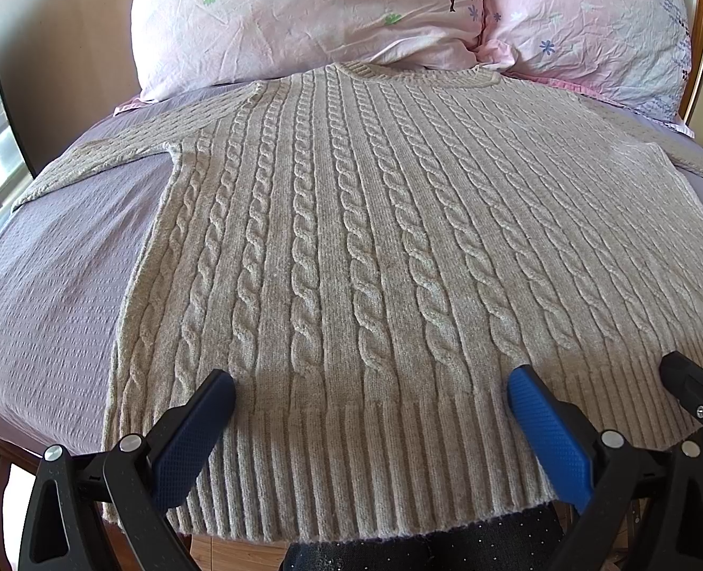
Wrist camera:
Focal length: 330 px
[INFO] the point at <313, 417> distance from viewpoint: 4.0 in
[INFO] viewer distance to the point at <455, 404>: 4.0 in
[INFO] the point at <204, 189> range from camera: 7.4 in
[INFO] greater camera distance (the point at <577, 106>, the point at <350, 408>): The point at <577, 106>
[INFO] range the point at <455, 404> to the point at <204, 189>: 7.3 in
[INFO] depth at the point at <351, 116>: 9.5 in
